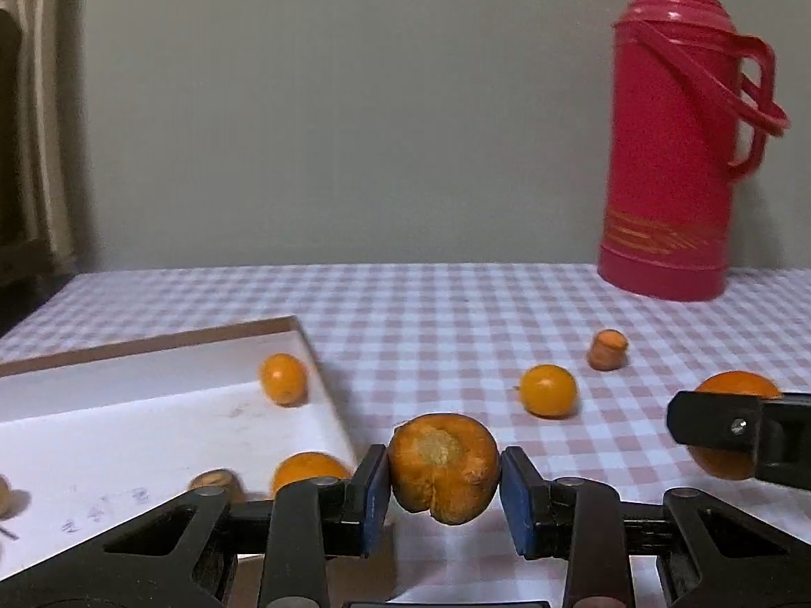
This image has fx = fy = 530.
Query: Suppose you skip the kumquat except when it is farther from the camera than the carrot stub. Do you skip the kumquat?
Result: No.
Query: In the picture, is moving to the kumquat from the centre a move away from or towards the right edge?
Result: Towards.
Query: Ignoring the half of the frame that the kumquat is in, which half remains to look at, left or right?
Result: Left.
